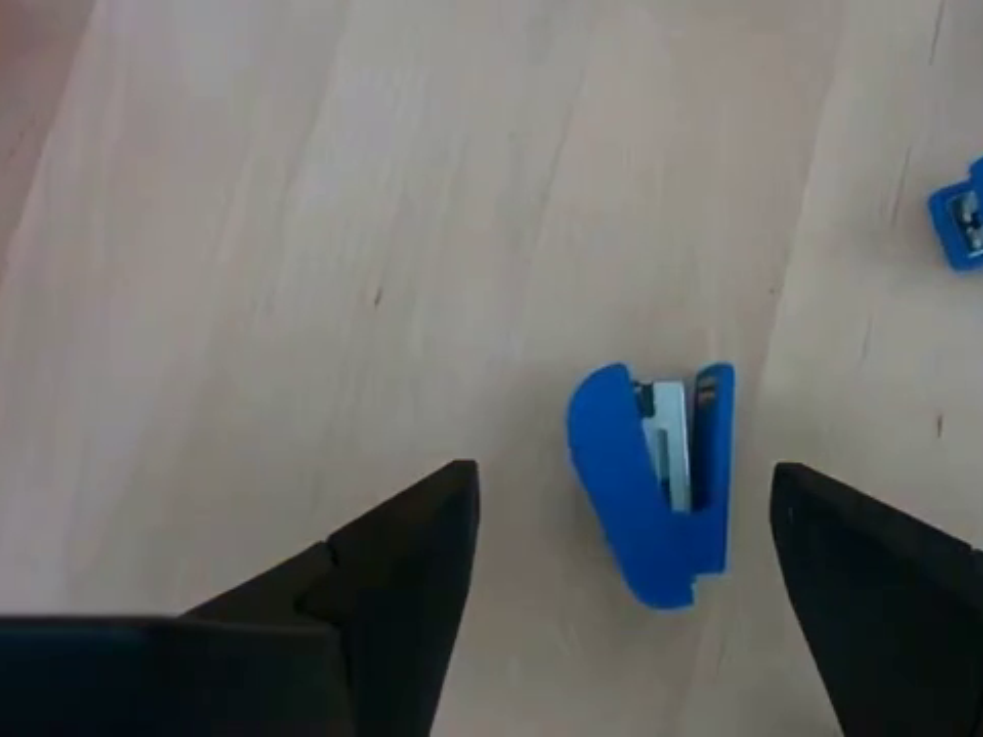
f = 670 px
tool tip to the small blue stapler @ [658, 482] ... 0.8 centimeters
